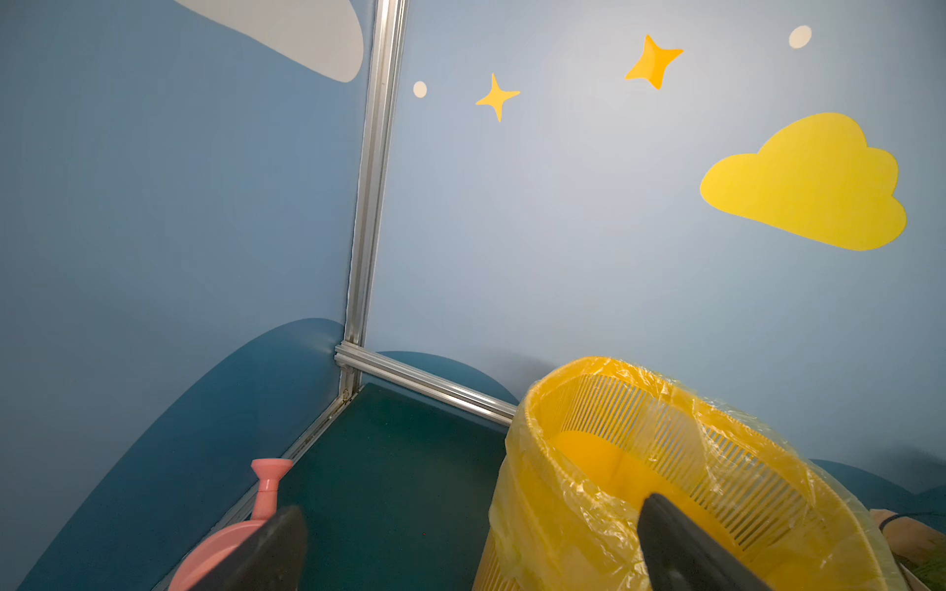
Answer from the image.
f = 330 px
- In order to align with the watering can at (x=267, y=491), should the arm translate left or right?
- Left.
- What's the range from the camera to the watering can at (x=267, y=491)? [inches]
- About 14.1 in.
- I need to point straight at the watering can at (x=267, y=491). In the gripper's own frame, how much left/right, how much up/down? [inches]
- 8.3 in left, then 8.9 in down.
